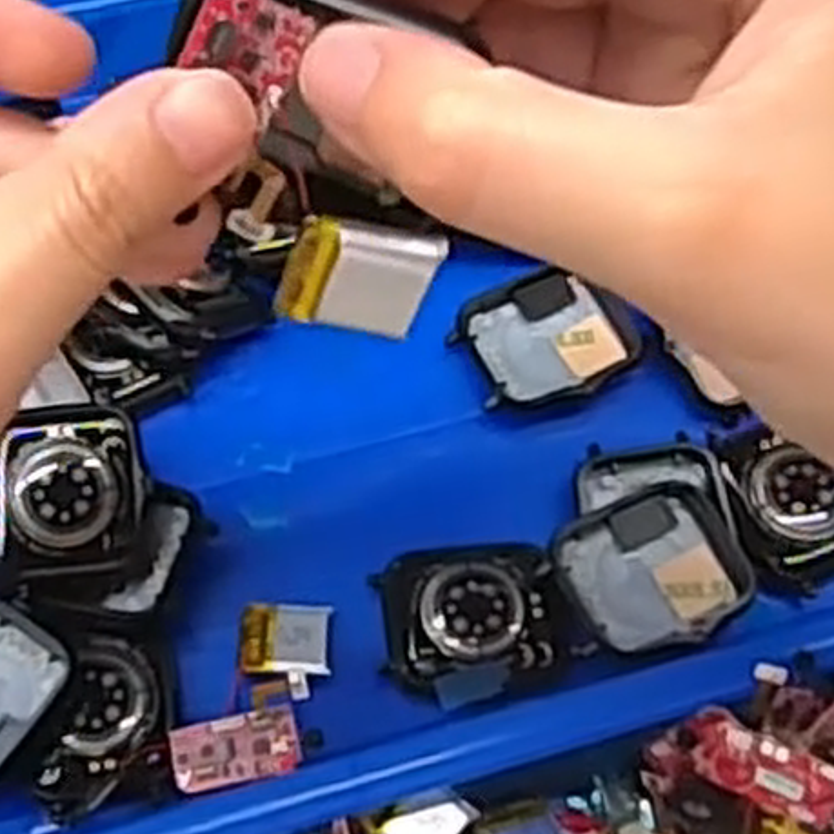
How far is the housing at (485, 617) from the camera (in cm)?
33.7
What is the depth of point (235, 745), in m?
0.316
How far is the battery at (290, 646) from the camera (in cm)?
33.6
